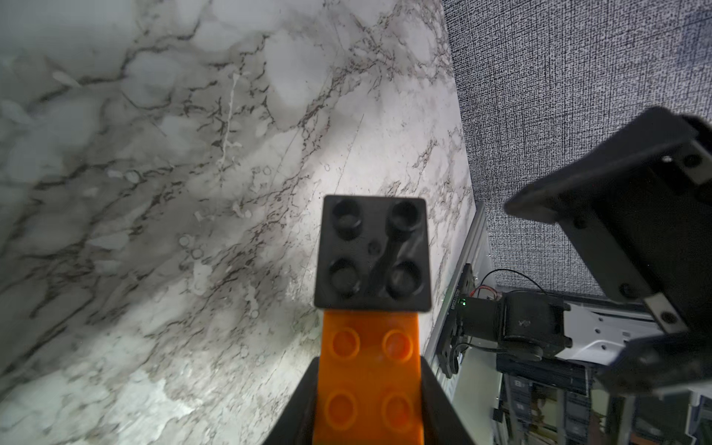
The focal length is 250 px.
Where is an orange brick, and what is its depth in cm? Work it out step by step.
Position in the image: (369, 360)
Opposite edges: (318, 377), (420, 377)
Apparent size = 420 - 318 = 102 px
Physical size ~ 3.0 cm
Distance from the camera = focal length * physical size / apparent size = 250 * 3.0 / 102 = 7.4 cm
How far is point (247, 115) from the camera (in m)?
0.141
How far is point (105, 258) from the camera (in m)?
0.095
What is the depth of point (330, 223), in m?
0.072
